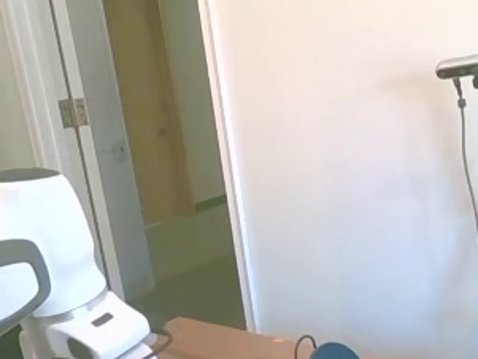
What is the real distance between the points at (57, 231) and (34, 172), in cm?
5.6
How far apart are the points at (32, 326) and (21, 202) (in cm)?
12.6
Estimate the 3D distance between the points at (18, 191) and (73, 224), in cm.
5.8
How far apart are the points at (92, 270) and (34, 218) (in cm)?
8.2
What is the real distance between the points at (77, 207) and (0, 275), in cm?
10.1
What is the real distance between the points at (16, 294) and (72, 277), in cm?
6.6
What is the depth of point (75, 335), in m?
0.583
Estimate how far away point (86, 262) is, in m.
0.598
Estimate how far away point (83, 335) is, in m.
0.580
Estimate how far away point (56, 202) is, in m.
0.566
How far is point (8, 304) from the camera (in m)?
0.527
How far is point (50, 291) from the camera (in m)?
0.559
